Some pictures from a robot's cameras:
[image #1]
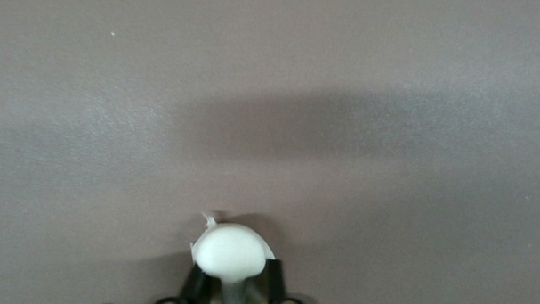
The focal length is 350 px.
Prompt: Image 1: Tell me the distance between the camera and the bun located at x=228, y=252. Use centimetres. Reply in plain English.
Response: Around 14.6 centimeters.

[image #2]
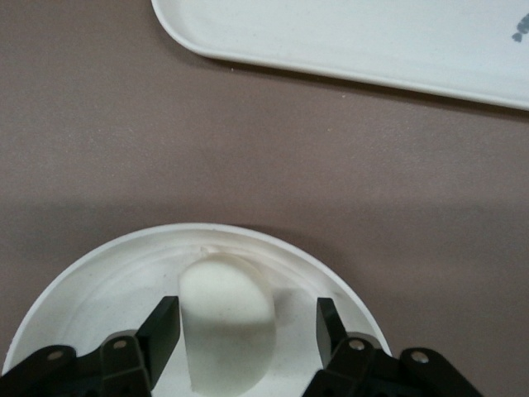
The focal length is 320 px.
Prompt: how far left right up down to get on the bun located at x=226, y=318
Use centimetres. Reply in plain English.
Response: Move the gripper 0.7 centimeters to the left and 1.5 centimeters up.

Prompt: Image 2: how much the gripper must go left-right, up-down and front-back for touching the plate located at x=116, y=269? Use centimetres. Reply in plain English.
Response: Estimate: 6.8 centimeters to the left, 2.7 centimeters up and 0.4 centimeters forward.

